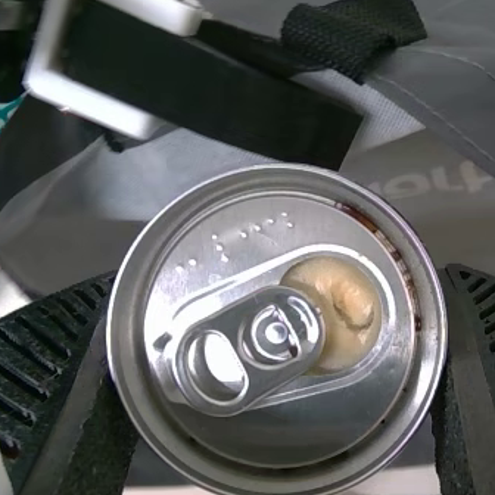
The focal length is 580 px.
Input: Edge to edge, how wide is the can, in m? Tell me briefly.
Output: About 0.053 meters across.
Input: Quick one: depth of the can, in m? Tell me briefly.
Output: Roughly 0.090 meters from the viewpoint.
